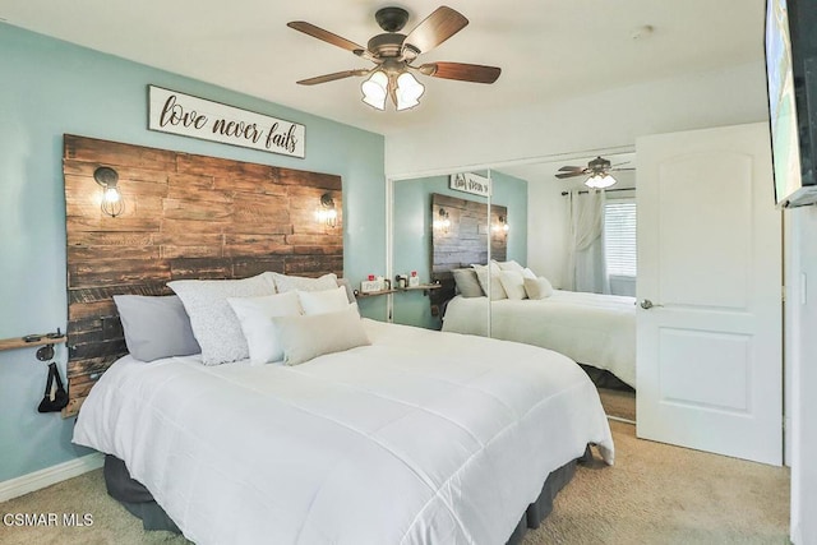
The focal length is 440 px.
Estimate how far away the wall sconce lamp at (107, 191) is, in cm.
255.1
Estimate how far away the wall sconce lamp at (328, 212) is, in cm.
374.4
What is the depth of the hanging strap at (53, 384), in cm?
237.1
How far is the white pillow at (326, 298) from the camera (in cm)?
275.6
